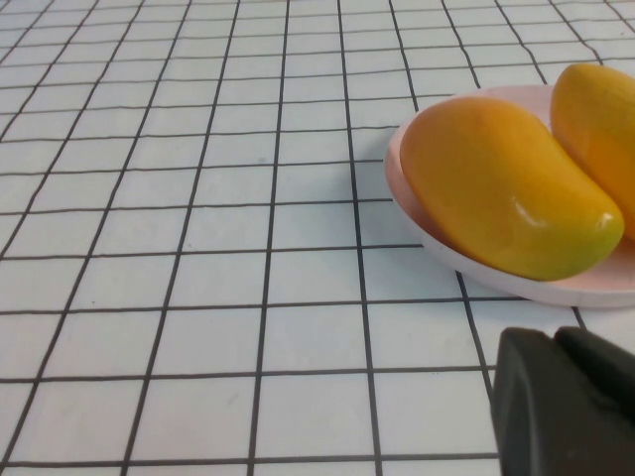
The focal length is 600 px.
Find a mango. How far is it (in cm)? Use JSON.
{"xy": [514, 205], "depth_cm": 25.5}
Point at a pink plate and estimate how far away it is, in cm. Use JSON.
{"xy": [605, 287], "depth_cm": 28.5}
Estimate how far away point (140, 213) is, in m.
0.353
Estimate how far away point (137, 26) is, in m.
0.560
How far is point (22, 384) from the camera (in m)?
0.267
